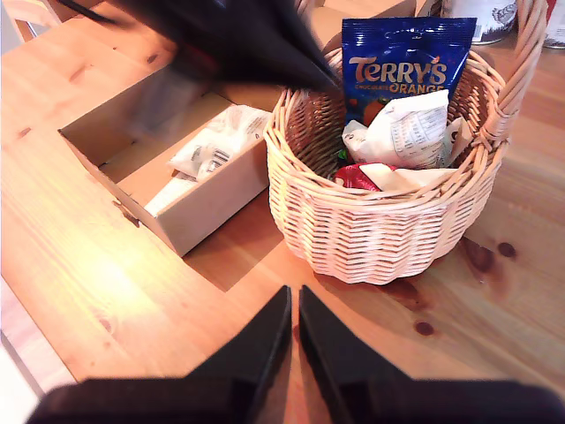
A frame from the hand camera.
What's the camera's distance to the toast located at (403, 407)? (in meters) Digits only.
Not visible.
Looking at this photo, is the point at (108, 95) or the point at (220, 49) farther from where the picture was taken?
point at (108, 95)
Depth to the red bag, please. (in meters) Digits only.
0.314
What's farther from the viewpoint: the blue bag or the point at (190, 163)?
point at (190, 163)
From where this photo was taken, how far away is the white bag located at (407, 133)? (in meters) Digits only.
0.300
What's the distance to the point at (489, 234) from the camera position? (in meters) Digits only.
0.369
